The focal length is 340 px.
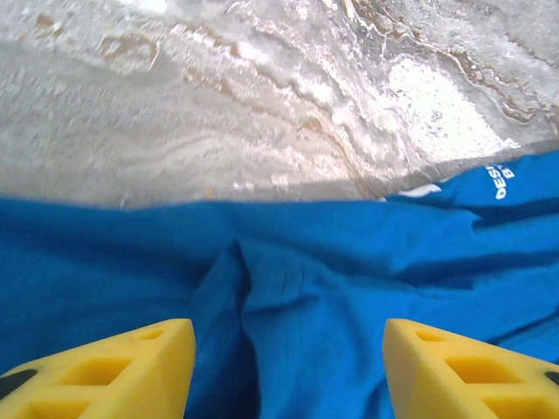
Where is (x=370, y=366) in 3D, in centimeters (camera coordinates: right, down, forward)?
(3.9, 6.9, 15.1)

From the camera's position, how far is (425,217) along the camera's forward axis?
0.552ft

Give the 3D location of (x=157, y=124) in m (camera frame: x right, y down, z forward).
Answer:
(-0.053, -0.036, 0.143)

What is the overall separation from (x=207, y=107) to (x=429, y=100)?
0.13 metres

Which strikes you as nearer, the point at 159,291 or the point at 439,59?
the point at 159,291

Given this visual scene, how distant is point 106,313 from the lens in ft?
0.41

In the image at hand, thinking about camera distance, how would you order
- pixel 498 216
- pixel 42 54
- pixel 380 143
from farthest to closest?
pixel 498 216, pixel 380 143, pixel 42 54

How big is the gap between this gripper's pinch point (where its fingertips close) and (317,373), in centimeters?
6.3

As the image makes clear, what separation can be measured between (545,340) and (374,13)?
23.8cm

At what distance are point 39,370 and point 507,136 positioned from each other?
0.27 m

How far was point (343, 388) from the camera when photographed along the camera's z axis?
0.15 meters

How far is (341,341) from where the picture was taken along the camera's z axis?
0.15 metres

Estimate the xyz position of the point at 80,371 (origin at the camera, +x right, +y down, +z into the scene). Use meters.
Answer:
(-0.041, 0.033, 0.068)

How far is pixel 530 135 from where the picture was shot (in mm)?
238

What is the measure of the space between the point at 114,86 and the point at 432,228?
0.16m

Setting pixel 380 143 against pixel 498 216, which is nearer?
pixel 380 143

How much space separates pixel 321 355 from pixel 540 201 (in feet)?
0.61

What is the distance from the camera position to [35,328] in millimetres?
116

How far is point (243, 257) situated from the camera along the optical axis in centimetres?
14.0

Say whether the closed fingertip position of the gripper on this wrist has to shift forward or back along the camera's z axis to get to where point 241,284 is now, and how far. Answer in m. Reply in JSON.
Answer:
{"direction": "forward", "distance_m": 0.046}

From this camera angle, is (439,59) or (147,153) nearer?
(147,153)

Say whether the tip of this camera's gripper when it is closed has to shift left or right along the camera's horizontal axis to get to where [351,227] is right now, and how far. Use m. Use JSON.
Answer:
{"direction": "right", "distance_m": 0.030}

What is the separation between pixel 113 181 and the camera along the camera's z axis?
0.14m

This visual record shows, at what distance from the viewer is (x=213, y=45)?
0.15 meters

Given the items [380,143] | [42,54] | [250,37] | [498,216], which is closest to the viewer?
[42,54]

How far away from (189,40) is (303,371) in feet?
0.49

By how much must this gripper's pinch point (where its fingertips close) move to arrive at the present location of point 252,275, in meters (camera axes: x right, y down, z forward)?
(-0.014, -0.009, 0.046)
